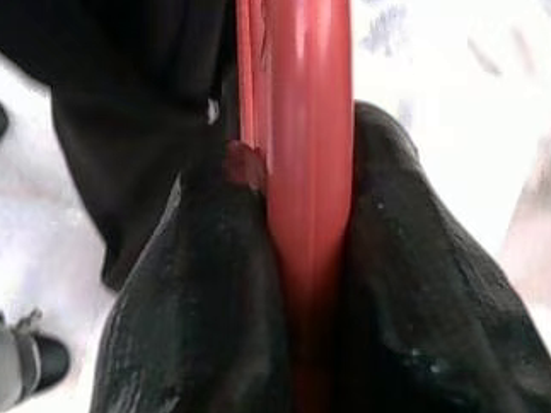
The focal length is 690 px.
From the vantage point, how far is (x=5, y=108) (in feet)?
2.825

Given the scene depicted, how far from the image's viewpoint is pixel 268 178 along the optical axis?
0.223ft

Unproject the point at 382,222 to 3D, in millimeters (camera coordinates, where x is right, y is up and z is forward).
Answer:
(10, -2, 67)

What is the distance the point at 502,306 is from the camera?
0.062 meters

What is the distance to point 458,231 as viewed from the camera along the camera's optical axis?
69 millimetres

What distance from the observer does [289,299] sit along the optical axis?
0.226 ft

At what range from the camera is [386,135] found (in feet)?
0.256

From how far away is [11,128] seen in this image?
866mm

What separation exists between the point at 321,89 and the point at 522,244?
38.35 inches

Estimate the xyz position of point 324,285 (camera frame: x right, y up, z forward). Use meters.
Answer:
(0.005, -0.008, 0.069)

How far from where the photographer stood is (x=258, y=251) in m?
0.064

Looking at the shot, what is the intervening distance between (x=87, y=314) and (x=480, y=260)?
82.1cm

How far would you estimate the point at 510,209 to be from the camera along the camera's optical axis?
3.226ft

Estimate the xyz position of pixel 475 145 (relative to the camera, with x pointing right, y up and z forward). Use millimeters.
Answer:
(284, 87, 994)

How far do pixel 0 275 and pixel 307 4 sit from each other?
83.8cm
